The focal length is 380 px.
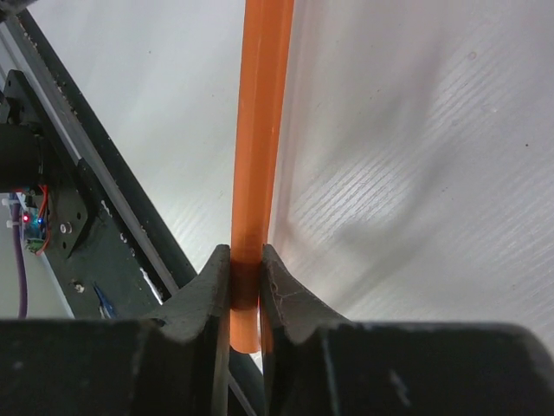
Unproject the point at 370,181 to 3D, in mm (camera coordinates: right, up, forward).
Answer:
(42, 12, 173)

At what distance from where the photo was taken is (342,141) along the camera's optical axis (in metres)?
0.179

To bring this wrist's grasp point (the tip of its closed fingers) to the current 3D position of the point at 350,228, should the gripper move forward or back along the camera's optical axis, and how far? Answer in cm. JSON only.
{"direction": "forward", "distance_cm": 3.2}

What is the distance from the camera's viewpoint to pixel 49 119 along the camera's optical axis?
0.332 metres

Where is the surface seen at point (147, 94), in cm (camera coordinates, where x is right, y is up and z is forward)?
(-9.1, 8.0, 25.5)

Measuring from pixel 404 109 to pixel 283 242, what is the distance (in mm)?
88

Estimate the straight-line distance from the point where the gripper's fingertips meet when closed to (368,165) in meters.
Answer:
0.069

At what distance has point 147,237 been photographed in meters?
0.274

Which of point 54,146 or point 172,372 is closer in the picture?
point 172,372

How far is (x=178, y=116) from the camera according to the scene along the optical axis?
0.788ft

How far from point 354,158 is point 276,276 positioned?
0.294 ft

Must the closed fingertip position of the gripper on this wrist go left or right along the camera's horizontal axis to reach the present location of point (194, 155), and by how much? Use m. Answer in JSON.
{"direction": "left", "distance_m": 0.040}

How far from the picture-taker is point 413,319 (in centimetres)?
16.8

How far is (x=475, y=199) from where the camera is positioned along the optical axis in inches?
5.93

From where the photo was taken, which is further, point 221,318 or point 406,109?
point 406,109

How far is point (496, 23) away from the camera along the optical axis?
0.465ft

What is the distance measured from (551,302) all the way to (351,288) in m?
0.076

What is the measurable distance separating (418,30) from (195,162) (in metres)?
0.142

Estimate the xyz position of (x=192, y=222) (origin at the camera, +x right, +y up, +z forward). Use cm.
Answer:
(-5.5, -0.9, 24.1)

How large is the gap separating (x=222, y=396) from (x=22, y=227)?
414 millimetres

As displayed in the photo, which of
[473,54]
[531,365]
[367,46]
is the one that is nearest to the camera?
[531,365]

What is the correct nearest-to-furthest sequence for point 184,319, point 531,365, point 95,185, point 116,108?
point 531,365 → point 184,319 → point 116,108 → point 95,185

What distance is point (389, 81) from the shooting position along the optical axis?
0.540 ft

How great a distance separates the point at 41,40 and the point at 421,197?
1.208 feet

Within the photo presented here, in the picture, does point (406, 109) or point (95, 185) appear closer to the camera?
point (406, 109)

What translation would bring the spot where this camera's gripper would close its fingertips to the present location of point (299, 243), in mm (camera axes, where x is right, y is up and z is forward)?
(24, -2, 48)

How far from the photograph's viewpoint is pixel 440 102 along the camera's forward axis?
0.506ft
